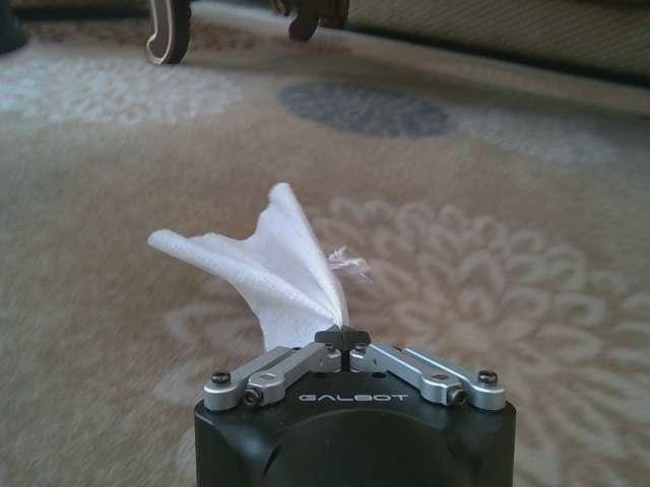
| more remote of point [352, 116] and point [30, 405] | point [352, 116] |
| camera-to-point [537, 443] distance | 24.1 cm |
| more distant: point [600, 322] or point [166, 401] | point [600, 322] |
